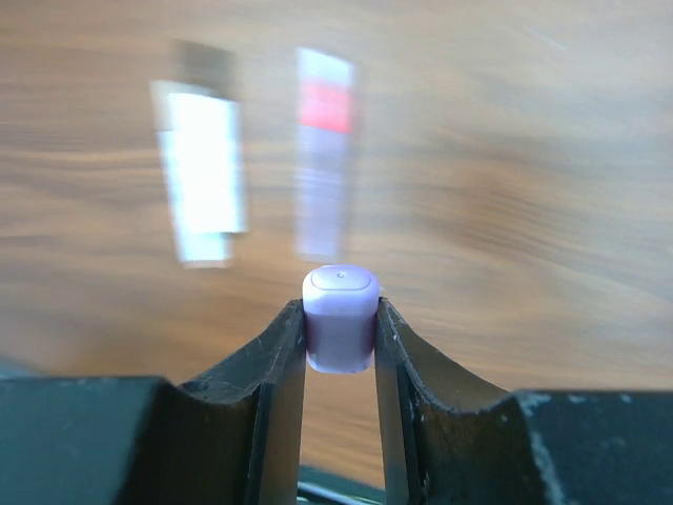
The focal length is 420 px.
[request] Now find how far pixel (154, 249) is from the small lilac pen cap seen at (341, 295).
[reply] About 24.0cm.
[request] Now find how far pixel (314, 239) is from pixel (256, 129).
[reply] About 7.6cm.
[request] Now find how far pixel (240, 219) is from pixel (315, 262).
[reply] About 6.0cm.
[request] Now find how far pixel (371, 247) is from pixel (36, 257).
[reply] About 31.9cm.
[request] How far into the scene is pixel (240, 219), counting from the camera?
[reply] About 27.7cm.
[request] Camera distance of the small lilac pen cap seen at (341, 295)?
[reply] About 12.3cm.
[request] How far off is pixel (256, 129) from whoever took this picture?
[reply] About 25.3cm.
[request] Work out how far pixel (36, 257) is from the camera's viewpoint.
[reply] About 36.9cm.
